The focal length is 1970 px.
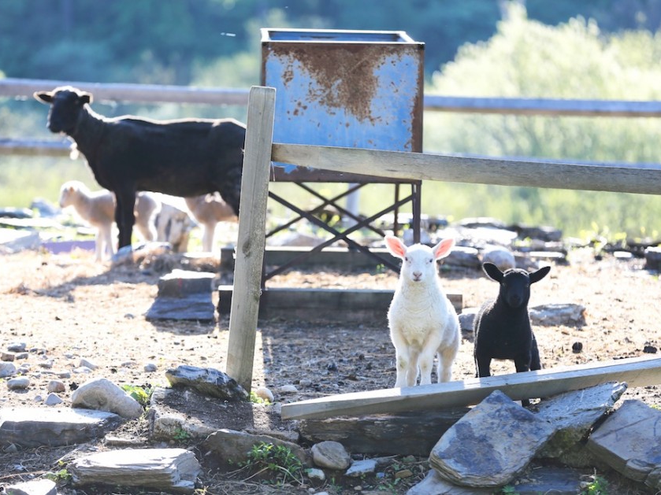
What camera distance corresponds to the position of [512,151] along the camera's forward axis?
6491 cm

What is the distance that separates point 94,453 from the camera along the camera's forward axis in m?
9.83

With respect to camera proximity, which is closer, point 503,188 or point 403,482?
point 403,482

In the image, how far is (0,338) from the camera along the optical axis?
1416 centimetres

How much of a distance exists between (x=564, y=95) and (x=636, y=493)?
5645 centimetres

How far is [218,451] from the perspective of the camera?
10.1m

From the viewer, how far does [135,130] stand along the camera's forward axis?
72.0 ft

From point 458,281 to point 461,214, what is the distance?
30.1 m

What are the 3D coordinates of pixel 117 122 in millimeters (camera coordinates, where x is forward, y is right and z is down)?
(22143, -2398, -1412)

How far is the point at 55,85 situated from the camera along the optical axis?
2701 centimetres

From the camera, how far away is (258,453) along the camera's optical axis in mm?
9998

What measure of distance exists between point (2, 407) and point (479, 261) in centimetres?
1018

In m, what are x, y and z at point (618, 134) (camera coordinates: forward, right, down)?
(57.46, 8.42, -3.29)

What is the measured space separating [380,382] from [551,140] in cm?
4913

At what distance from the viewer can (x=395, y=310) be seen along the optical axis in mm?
11487

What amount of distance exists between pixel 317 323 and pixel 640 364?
20.4ft

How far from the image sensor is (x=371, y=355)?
1428 centimetres

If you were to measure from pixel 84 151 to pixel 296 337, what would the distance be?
7.63m

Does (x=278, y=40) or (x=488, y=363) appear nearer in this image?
(x=488, y=363)

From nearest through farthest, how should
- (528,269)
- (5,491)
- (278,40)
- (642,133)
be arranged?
(5,491) → (278,40) → (528,269) → (642,133)

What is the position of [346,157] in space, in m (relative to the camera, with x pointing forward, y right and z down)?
(11.02, 0.09, -0.50)

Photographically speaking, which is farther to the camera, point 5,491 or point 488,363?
point 488,363

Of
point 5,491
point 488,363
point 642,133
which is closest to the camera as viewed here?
point 5,491
